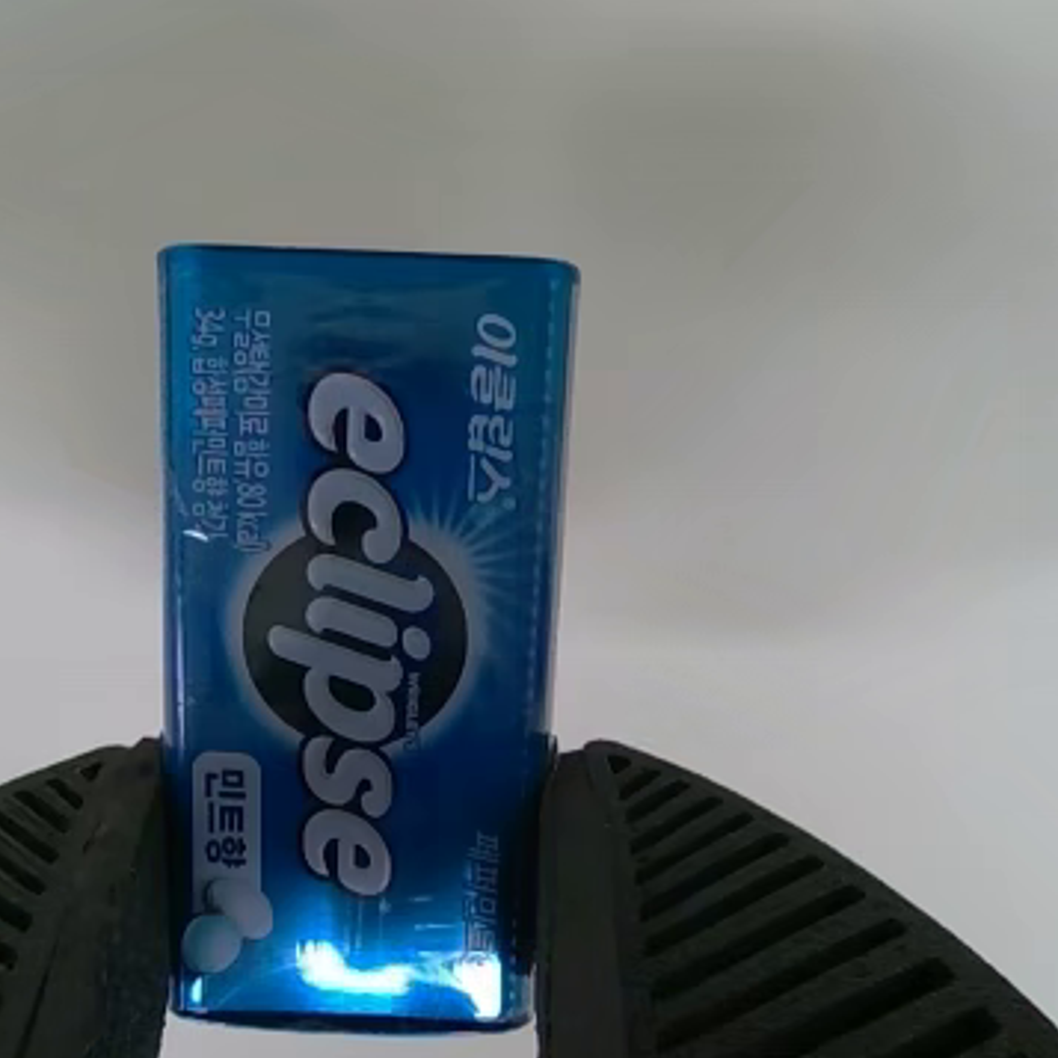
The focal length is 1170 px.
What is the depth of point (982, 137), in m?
0.180
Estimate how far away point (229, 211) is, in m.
0.183
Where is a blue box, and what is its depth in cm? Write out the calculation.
Position in the image: (363, 404)
Endpoints: (339, 1027), (369, 254)
Apparent span = sqrt((369 - 339)^2 + (1027 - 254)^2) = 774 px
True span ≈ 7.1 cm
Depth = focal length * true span / apparent span = 1170 * 7.1 / 774 = 10.7 cm
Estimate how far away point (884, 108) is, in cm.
17.9
